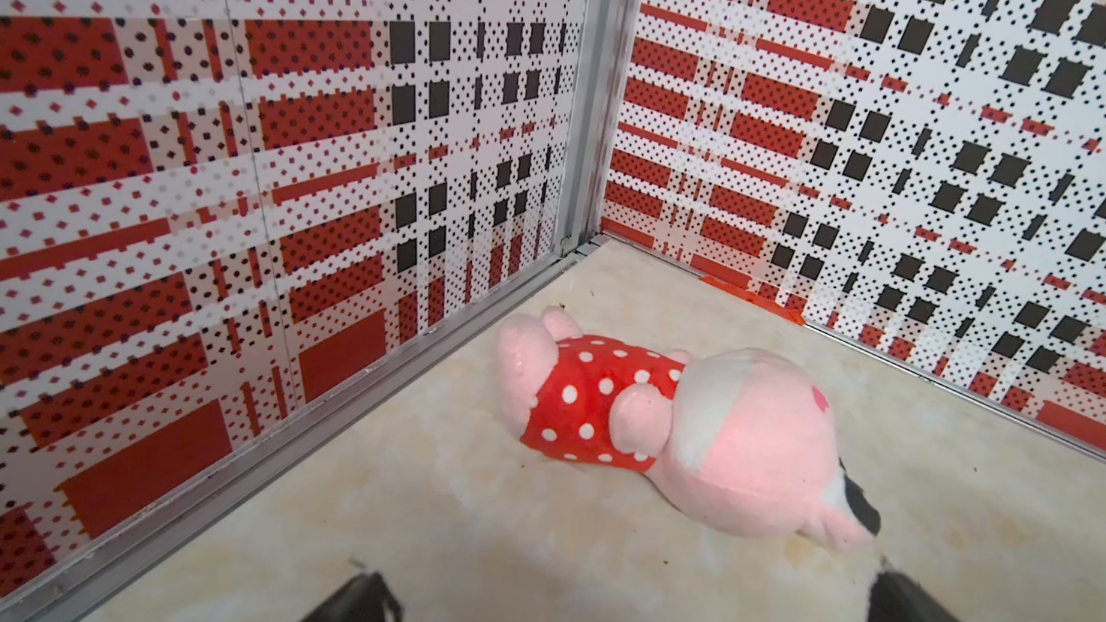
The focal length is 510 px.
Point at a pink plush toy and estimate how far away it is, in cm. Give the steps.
Location: (719, 425)
Endpoints: (501, 391), (840, 460)
Apparent size = √((840 - 501)² + (460 - 391)²) = 346 px
True size ≈ 17.0 cm
Distance = focal length × true size / apparent size = 510 × 17.0 / 346 = 25.1 cm
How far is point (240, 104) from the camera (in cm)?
23.7
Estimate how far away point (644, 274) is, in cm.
49.3
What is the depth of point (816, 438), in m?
0.24
